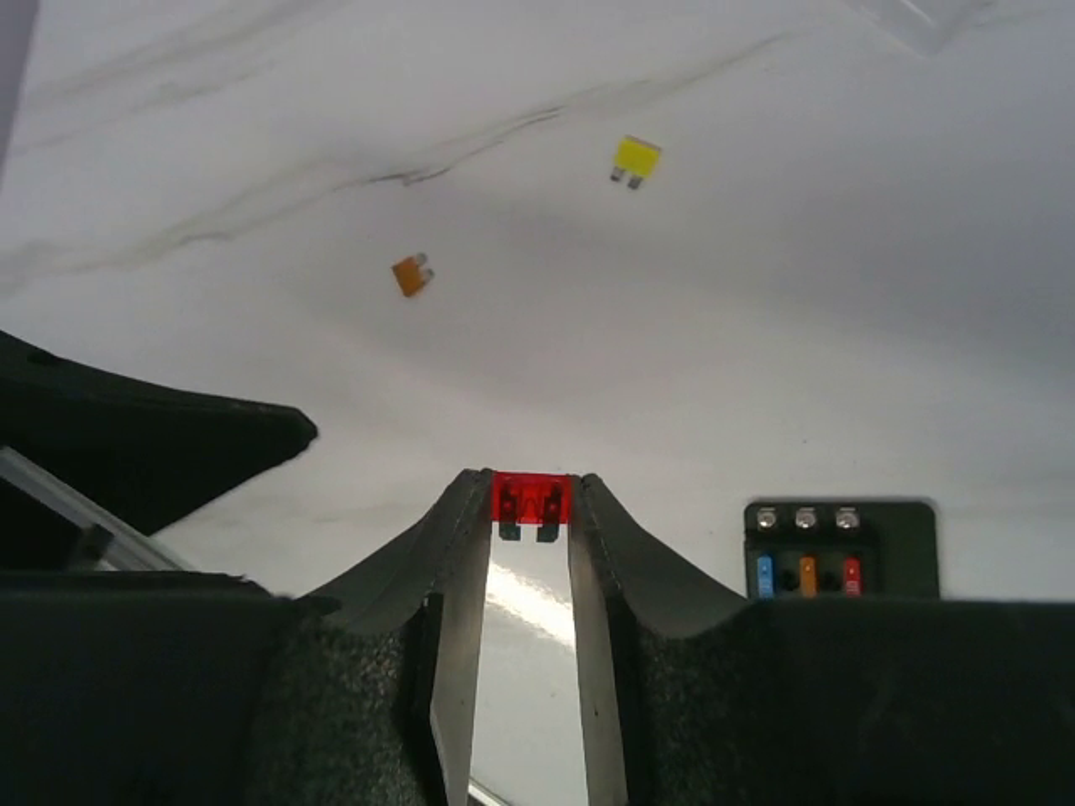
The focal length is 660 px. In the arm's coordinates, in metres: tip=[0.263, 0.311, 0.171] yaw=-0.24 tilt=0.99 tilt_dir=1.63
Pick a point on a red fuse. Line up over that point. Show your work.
Red fuse: at (528, 499)
Spot straight below the gripper: (517, 487)
Gap right in the image ≈ 0.005 m
Gap up in the image ≈ -0.003 m
Image right, in the arm's axes = (cos(yaw), sin(yaw)) = (cos(-0.24), sin(-0.24)) = (0.971, -0.238)
Image up, in the arm's axes = (-sin(yaw), cos(yaw)) = (0.238, 0.971)
Move = gap right × image right + gap up × image up = 0.005 × (0.971, -0.238) + (-0.003) × (0.238, 0.971) = (0.004, -0.004) m
New position = tip + move = (0.263, 0.311) + (0.004, -0.004) = (0.267, 0.307) m
Length of the move = √(0.004² + (-0.004)²) = 0.006 m
Lined up already (within 0.02 m)? 0.006 < 0.02, so yes
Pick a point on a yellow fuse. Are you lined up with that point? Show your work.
Yellow fuse: at (635, 155)
Spot straight below the gripper: (517, 487)
Gap right in the image ≈ -0.016 m, ignoring height (the point only appears right of the landing spot because of the viewpoint)
Gap up in the image ≈ 0.140 m
Image right, in the arm's axes = (cos(yaw), sin(yaw)) = (cos(-0.24), sin(-0.24)) = (0.971, -0.238)
Image up, in the arm's axes = (-sin(yaw), cos(yaw)) = (0.238, 0.971)
Move = gap right × image right + gap up × image up = -0.016 × (0.971, -0.238) + 0.140 × (0.238, 0.971) = (0.018, 0.140) m
New position = tip + move = (0.263, 0.311) + (0.018, 0.140) = (0.281, 0.451) m
Length of the move = √(0.018² + 0.140²) = 0.141 m
Lined up (within 0.02 m)? 0.141 ≥ 0.02, so no
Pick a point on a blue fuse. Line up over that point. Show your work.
Blue fuse: at (763, 561)
Spot straight below the gripper: (517, 487)
Gap right in the image ≈ 0.038 m
Gap up in the image ≈ -0.037 m
Image right, in the arm's axes = (cos(yaw), sin(yaw)) = (cos(-0.24), sin(-0.24)) = (0.971, -0.238)
Image up, in the arm's axes = (-sin(yaw), cos(yaw)) = (0.238, 0.971)
Move = gap right × image right + gap up × image up = 0.038 × (0.971, -0.238) + (-0.037) × (0.238, 0.971) = (0.028, -0.045) m
New position = tip + move = (0.263, 0.311) + (0.028, -0.045) = (0.291, 0.266) m
Length of the move = √(0.028² + (-0.045)²) = 0.053 m
Lined up already (within 0.02 m)? 0.053 ≥ 0.02, so no
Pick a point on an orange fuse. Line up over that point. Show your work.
Orange fuse: at (412, 272)
Spot straight below the gripper: (517, 487)
Gap right in the image ≈ -0.140 m
Gap up in the image ≈ 0.100 m
Image right, in the arm's axes = (cos(yaw), sin(yaw)) = (cos(-0.24), sin(-0.24)) = (0.971, -0.238)
Image up, in the arm's axes = (-sin(yaw), cos(yaw)) = (0.238, 0.971)
Move = gap right × image right + gap up × image up = -0.140 × (0.971, -0.238) + 0.100 × (0.238, 0.971) = (-0.112, 0.130) m
New position = tip + move = (0.263, 0.311) + (-0.112, 0.130) = (0.151, 0.441) m
Length of the move = √((-0.112)² + 0.130²) = 0.172 m
Lined up already (within 0.02 m)? 0.172 ≥ 0.02, so no
